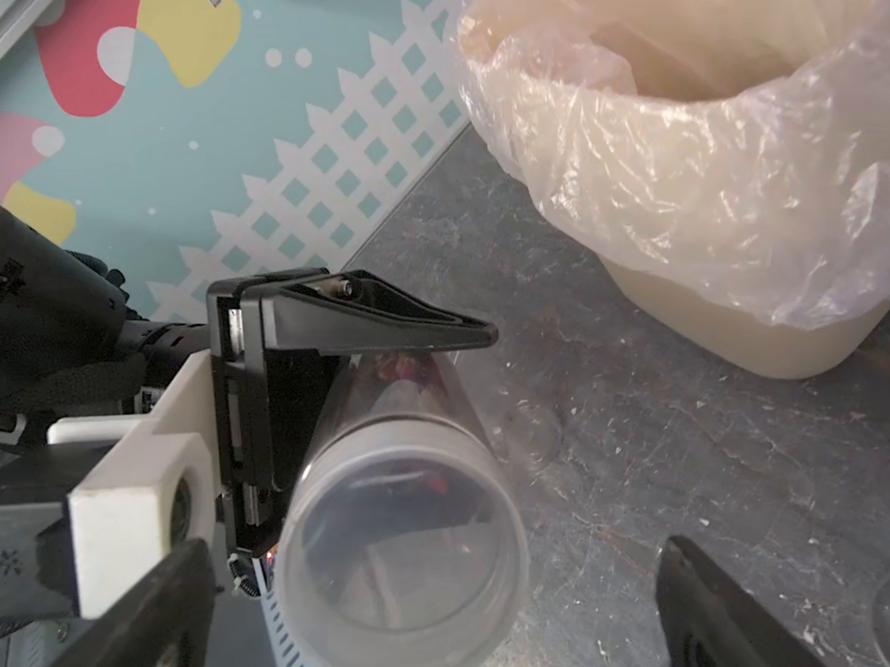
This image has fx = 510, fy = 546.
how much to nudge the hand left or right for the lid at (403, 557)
0.8 cm left.
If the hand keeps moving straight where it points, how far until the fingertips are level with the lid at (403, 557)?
1.2 cm.
